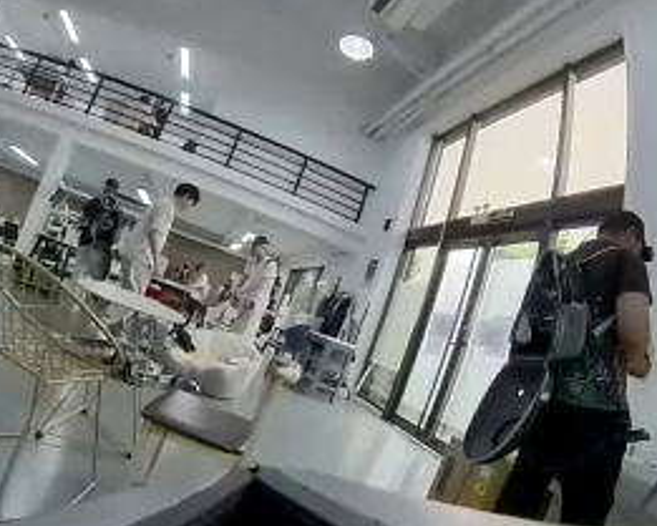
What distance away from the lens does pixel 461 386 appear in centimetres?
383.0

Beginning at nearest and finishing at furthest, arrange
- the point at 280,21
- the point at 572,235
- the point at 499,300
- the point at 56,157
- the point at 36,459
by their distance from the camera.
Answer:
1. the point at 36,459
2. the point at 572,235
3. the point at 499,300
4. the point at 56,157
5. the point at 280,21

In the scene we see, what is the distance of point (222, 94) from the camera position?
652.9 centimetres

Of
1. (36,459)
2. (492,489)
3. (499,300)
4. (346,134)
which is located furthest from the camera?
(346,134)

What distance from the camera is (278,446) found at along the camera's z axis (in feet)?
7.402

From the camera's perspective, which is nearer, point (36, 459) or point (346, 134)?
point (36, 459)

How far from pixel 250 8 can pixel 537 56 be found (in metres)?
4.307

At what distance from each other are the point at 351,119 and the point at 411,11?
8.410 feet

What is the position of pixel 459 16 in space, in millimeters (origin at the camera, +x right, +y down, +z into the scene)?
(1859, -3282, 4660)

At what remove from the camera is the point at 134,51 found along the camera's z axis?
5.813m

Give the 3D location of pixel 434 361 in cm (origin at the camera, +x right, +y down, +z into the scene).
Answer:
(124.7, 112.3, 436.0)

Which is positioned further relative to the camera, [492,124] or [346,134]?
[346,134]

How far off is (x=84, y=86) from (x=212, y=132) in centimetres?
238.0

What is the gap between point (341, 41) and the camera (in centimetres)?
526.1

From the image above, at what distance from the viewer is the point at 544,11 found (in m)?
3.577

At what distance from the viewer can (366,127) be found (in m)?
7.021

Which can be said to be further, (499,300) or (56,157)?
(56,157)

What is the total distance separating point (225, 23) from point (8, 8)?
14.019 feet

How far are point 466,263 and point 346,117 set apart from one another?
3.853m

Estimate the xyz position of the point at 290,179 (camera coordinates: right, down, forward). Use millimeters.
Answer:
(-626, -1439, 6451)

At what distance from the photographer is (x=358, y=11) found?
5184mm

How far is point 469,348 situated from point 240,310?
8.253 feet

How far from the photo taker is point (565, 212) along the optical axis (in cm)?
340.4
